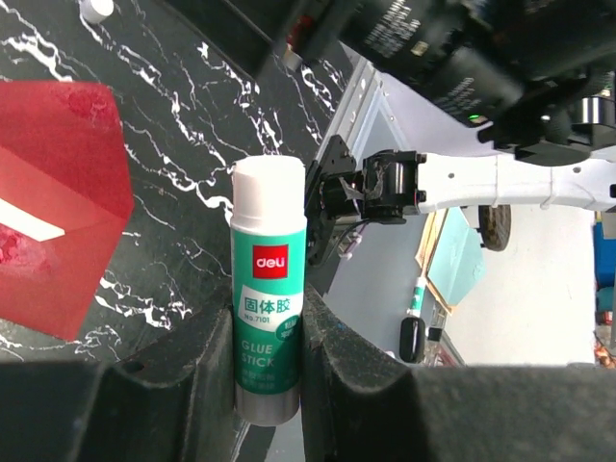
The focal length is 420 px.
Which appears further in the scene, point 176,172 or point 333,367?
point 176,172

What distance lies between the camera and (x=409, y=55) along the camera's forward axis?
22.4 centimetres

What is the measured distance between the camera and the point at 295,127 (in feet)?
1.861

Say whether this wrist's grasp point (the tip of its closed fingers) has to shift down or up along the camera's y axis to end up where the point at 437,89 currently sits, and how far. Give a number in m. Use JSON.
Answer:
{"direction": "up", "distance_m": 0.098}

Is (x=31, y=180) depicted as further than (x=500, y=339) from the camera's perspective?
No

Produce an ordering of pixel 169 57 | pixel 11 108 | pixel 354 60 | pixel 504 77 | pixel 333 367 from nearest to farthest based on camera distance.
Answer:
1. pixel 333 367
2. pixel 504 77
3. pixel 11 108
4. pixel 169 57
5. pixel 354 60

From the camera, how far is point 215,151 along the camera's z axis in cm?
44.9

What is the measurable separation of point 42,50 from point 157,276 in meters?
0.210

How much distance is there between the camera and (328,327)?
97mm

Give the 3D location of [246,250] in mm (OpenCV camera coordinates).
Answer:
(-15, 5, 102)

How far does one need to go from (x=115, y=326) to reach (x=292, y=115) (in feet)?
1.159

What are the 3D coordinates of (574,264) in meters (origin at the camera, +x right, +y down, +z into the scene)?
(1.473, 0.185, 2.417)

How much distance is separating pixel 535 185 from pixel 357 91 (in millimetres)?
351

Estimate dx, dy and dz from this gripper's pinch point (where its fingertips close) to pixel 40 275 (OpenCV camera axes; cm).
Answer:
(-18.7, 1.5, 14.8)

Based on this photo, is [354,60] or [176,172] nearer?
[176,172]

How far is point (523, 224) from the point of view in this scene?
8.678 feet

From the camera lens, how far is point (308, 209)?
0.575 metres

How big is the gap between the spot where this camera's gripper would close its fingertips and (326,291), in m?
0.466

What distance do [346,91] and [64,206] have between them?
0.491 metres

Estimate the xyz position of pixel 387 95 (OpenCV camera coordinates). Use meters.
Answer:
(0.146, -0.251, 0.790)

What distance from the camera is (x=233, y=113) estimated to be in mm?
475

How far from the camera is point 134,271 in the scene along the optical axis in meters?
0.363

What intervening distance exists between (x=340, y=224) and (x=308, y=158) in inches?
4.12

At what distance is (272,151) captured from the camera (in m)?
0.526

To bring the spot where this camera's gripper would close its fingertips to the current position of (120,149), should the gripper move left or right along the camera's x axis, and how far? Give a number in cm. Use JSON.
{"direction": "left", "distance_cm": 13.7}

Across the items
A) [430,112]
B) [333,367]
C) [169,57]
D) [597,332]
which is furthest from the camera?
[597,332]

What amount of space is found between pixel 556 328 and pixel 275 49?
98.98 inches
